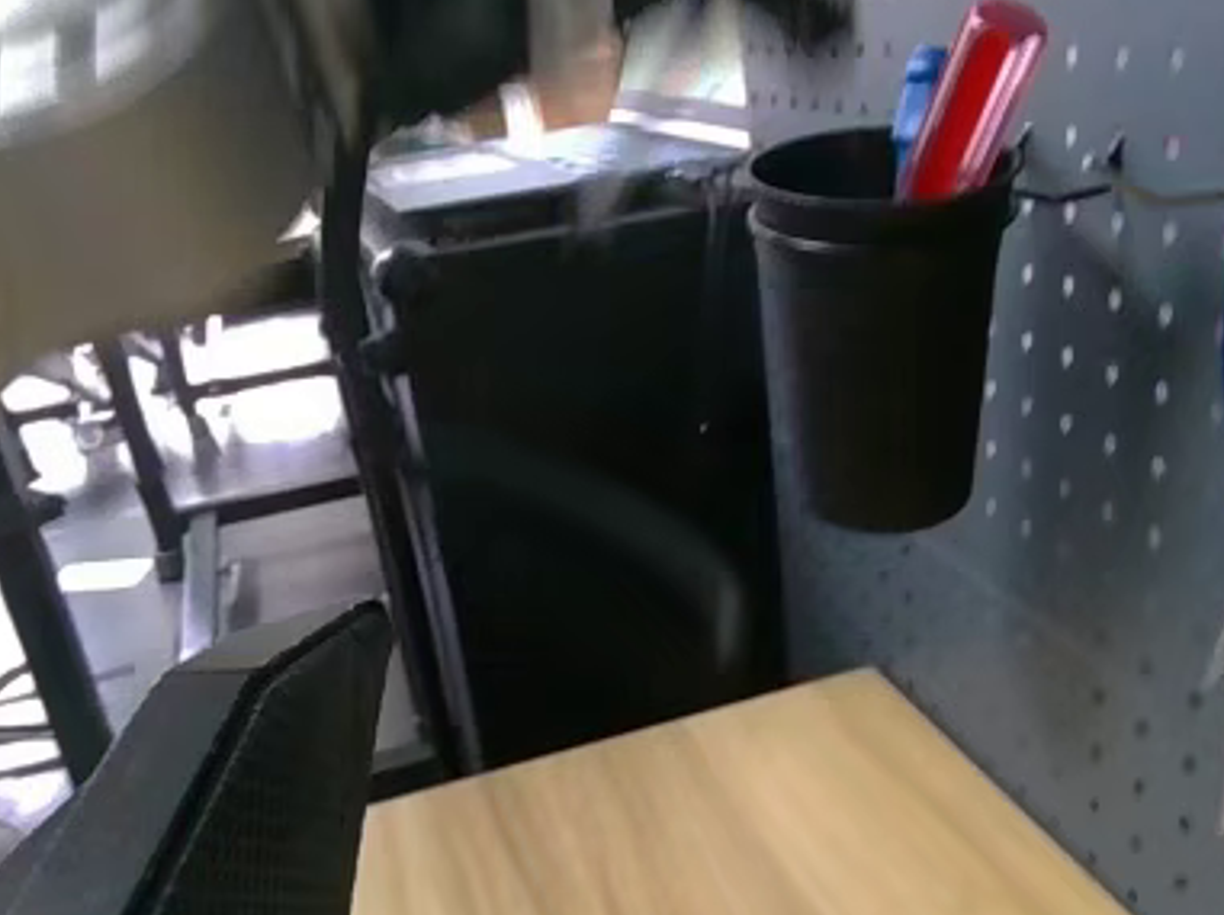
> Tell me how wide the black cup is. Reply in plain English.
Looks like 70 millimeters.
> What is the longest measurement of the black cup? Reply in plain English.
127 millimeters.
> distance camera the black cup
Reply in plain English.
It's about 375 millimeters away.
